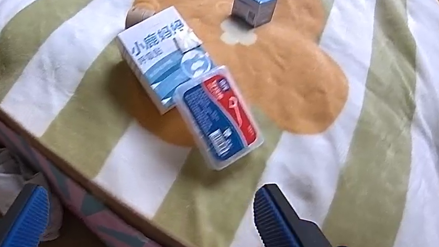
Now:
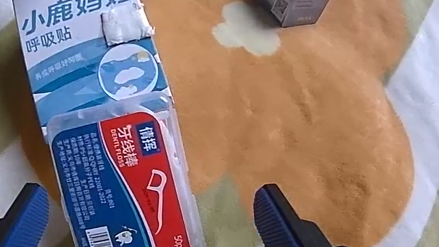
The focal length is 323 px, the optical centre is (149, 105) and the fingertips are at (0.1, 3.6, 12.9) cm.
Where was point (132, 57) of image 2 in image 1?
[196, 56]
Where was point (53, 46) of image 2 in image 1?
[154, 59]
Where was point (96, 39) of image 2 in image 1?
[175, 51]
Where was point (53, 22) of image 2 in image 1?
[149, 46]
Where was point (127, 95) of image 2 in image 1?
[199, 74]
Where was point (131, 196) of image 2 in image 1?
[225, 111]
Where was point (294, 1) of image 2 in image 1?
[258, 12]
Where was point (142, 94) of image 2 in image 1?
[206, 72]
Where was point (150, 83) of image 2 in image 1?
[208, 67]
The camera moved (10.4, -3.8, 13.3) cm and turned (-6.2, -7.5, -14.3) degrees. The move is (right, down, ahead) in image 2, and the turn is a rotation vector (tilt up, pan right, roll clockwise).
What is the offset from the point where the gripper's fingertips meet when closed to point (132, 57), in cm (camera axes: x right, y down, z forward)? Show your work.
In image 1: (196, 56)
Lens distortion: small
Without the rotation = (196, 56) rotated by (6.2, 7.5, 14.3) degrees = (257, 37)
Disparity in x = 257 - 132 = 125 px
Pixels from centre = 257 - 149 = 108 px
Depth = (focal length * move right - pixels from centre * move ahead) / disparity = (323 * 10.4 - 108 * 13.3) / 125 = (3359.2 - 1436.4) / 125 = 1922.8 / 125 = 15.4 cm
Right of the camera = (x - centre x) * depth / focal length = (132 - 149) * 15.4 / 323 = -0.8 cm
Down from the camera = (y - centre y) * depth / focal length = (57 - 105) * 15.4 / 323 = -2.3 cm
From the fingertips = (right, down, depth) - fingertips = (-0.8, -2.3, 15.4) - (0.1, 3.6, 12.9) = (-0.9, -5.9, 2.5) cm
Would the fingertips close on that exact spot? no
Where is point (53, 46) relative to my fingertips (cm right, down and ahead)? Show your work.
In image 1: (154, 59)
Lens distortion: small
Without the rotation = (154, 59) rotated by (6.2, 7.5, 14.3) degrees = (213, 30)
Disparity in x = 213 - 53 = 160 px
Pixels from centre = 213 - 149 = 64 px
Depth = (focal length * move right - pixels from centre * move ahead) / disparity = (323 * 10.4 - 64 * 13.3) / 160 = (3359.2 - 851.2) / 160 = 2508 / 160 = 15.7 cm
Right of the camera: about -4.9 cm
Down from the camera: about -3.0 cm
From the fingertips = (right, down, depth) - fingertips = (-4.9, -3.0, 15.7) - (0.1, 3.6, 12.9) = (-5.0, -6.6, 2.8) cm
Would the fingertips close on that exact spot? no
